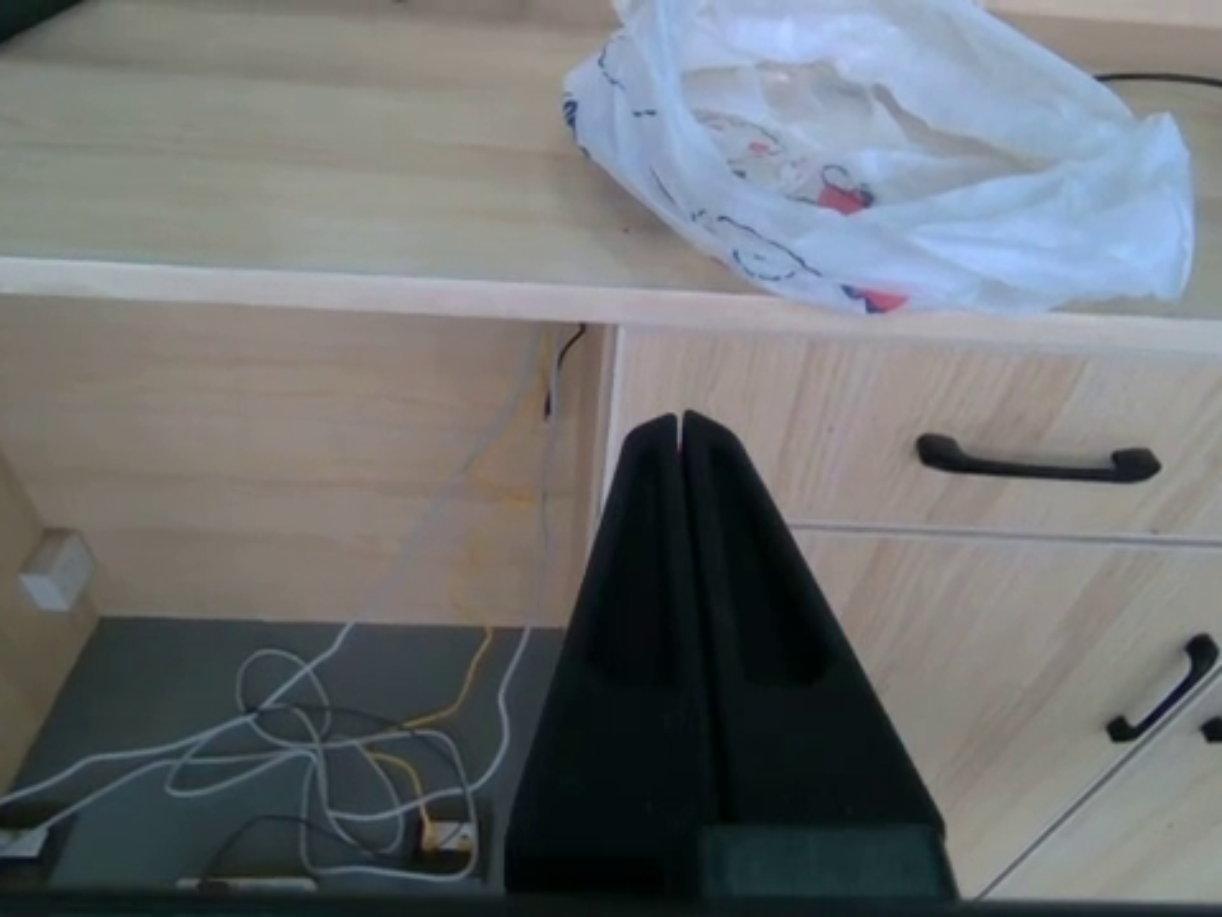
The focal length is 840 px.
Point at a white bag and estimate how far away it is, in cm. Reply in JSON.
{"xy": [861, 141], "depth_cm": 48.4}
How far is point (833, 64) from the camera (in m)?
0.528
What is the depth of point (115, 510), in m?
1.093
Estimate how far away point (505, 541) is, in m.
1.154
